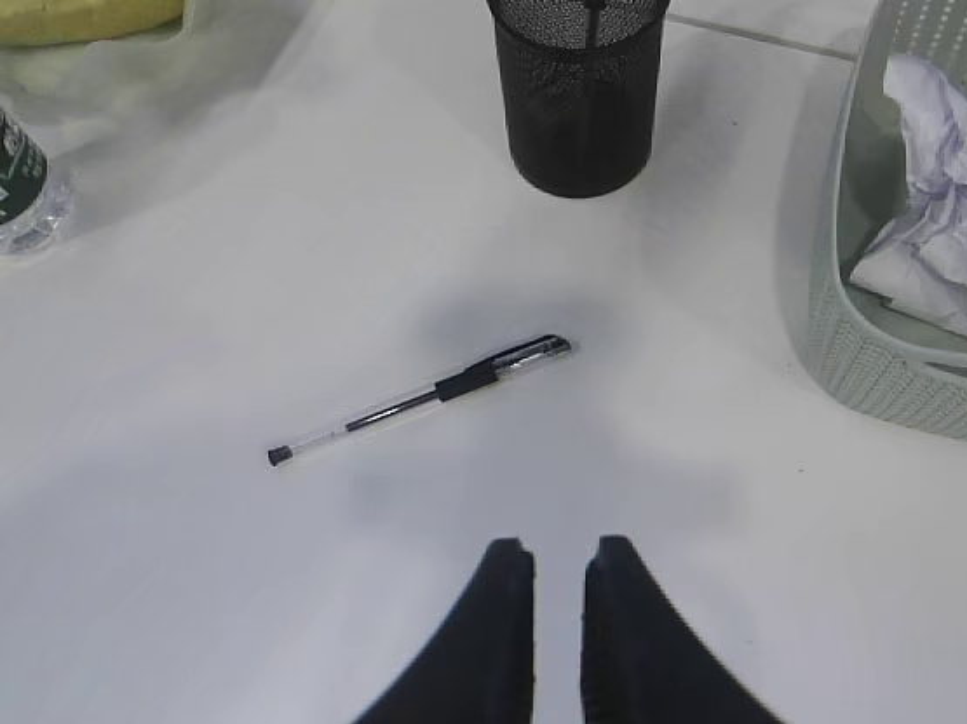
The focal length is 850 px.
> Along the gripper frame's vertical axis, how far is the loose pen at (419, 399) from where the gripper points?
103 mm down
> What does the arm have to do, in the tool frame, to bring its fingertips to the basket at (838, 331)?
118 mm right; 49 mm down; 217 mm forward
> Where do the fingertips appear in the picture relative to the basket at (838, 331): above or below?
below
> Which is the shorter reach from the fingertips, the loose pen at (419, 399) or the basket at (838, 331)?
basket
